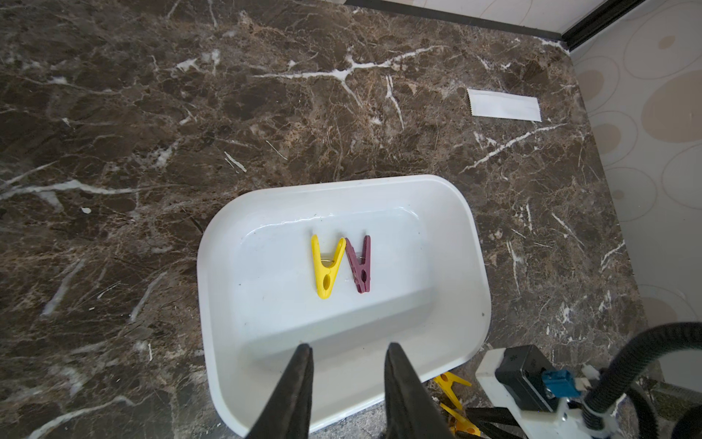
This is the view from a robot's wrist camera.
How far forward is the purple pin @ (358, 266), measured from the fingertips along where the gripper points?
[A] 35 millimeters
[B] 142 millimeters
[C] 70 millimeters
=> [B]
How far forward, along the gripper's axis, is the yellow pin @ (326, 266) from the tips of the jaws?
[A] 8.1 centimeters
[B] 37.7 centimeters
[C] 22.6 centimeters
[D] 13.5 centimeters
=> [D]
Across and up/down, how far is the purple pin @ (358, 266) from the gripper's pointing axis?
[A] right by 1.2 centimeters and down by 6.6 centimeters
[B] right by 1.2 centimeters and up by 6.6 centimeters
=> [A]
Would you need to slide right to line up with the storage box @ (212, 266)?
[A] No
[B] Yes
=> [A]
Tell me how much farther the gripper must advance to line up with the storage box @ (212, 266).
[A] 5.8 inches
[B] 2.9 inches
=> [B]
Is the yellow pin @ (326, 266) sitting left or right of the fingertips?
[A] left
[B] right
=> [A]
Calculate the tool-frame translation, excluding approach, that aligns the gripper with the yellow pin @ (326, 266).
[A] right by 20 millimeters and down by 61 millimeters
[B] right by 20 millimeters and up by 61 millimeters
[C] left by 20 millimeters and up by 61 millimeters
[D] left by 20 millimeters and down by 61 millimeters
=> [D]
